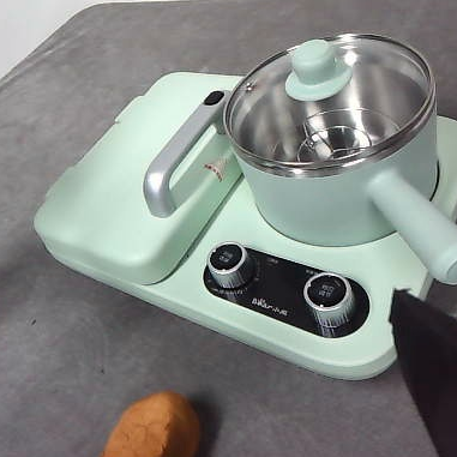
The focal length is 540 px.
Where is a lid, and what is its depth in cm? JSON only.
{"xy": [336, 103], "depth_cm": 41.8}
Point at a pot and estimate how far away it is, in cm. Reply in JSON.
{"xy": [328, 125], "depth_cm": 43.1}
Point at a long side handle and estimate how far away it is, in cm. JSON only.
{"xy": [160, 200], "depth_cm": 45.5}
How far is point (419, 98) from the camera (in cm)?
39.3
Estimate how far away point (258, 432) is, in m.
0.40
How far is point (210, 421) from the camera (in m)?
0.42
